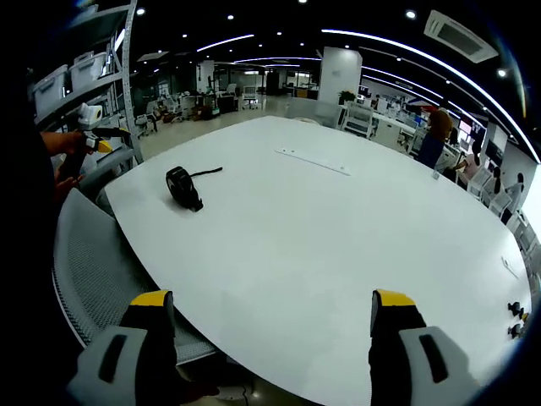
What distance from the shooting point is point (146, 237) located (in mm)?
319

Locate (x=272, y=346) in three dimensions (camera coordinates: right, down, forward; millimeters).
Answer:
(-1, 188, 193)

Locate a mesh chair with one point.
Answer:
(94, 271)

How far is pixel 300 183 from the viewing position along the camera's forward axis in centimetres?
49.7

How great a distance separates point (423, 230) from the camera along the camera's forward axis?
0.373 metres

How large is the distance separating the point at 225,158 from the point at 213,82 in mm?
5736

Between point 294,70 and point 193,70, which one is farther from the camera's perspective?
point 294,70

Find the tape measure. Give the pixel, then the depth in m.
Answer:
(183, 187), 0.365 m

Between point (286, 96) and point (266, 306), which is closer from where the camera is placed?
point (266, 306)

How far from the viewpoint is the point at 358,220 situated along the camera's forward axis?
0.394 meters

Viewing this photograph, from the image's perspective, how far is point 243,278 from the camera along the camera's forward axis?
275 millimetres

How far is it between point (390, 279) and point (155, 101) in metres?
5.942

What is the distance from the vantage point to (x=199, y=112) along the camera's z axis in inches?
156.58

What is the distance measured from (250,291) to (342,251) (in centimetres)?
18.9

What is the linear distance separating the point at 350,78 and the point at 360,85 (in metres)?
0.431

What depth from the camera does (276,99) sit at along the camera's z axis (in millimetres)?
5184

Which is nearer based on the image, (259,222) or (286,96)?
(259,222)

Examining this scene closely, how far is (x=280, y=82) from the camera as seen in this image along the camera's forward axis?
5.172 m

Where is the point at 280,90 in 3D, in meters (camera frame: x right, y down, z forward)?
(0.231, -4.169, 5.307)
